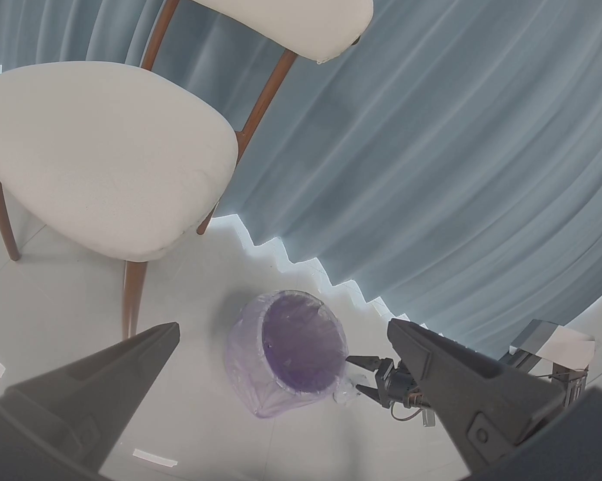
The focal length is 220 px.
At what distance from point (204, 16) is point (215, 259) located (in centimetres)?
68.1

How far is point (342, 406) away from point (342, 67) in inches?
39.81

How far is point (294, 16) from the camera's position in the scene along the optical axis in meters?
0.238

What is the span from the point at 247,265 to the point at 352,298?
20.89 inches

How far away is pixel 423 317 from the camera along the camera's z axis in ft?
3.569

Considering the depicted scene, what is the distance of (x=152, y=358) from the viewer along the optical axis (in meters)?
0.071

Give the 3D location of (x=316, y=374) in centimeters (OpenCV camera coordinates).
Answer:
(3.9, 29.9, 46.8)

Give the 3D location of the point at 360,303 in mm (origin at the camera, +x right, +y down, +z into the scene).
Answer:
(283, 299, 1049)

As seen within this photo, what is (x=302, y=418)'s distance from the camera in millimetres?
564

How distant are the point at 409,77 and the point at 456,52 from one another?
0.158 metres

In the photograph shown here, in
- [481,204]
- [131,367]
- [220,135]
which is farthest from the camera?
[481,204]

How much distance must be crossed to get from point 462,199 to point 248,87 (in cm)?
80.2

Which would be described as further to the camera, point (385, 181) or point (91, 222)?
point (385, 181)

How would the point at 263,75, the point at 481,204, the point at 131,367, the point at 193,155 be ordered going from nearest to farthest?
the point at 131,367 < the point at 193,155 < the point at 263,75 < the point at 481,204

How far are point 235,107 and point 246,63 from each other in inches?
5.08

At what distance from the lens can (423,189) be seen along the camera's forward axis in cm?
66.2

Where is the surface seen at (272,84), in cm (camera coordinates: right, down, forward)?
(-5.1, -30.5, 37.5)

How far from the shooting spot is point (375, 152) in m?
0.595

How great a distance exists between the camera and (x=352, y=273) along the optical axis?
0.867 metres

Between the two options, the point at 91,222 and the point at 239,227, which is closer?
the point at 91,222

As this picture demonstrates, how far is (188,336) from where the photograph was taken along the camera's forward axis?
20.19 inches

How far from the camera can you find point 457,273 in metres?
0.869
